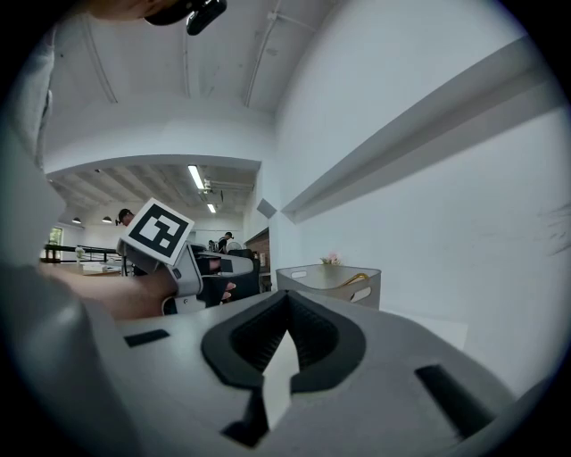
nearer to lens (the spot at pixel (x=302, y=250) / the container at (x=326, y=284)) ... container at (x=326, y=284)
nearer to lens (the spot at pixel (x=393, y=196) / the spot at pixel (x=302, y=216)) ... spot at pixel (x=393, y=196)
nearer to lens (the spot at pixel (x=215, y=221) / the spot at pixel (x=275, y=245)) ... spot at pixel (x=275, y=245)
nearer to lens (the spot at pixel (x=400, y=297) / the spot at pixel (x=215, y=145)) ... spot at pixel (x=400, y=297)
